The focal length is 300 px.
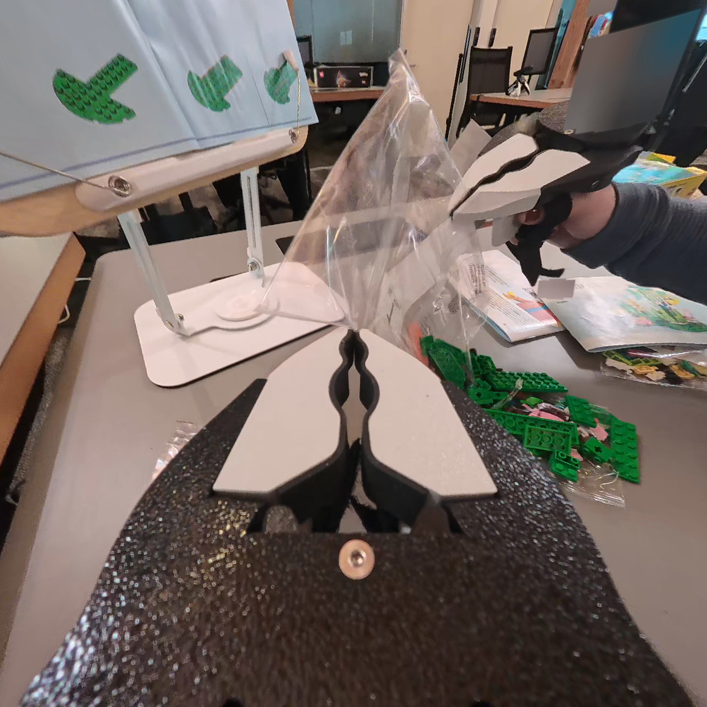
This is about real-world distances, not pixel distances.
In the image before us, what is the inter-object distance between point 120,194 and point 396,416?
0.704ft

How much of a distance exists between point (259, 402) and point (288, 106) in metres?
0.364

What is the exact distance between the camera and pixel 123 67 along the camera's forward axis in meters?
0.185

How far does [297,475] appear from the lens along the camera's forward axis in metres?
0.067

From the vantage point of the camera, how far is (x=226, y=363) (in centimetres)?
29.9

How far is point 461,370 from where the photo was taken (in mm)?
240

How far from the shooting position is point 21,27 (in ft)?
0.493

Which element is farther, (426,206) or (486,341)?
(486,341)

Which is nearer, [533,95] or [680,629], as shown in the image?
[680,629]

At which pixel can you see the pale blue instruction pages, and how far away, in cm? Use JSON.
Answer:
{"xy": [134, 69], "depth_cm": 19.0}

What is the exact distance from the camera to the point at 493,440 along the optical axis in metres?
0.076

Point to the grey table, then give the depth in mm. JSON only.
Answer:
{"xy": [115, 382], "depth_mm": 285}

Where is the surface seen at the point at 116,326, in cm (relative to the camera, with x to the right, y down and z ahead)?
(-27.7, -3.2, 34.6)

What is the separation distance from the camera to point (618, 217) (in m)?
0.249

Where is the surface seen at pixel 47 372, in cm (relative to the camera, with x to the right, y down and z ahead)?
(-31.2, 2.0, 30.3)

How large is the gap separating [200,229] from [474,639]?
2094 millimetres

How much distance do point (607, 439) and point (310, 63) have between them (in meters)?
2.776

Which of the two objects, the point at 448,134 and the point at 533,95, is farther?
the point at 448,134

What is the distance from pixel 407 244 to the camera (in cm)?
17.8
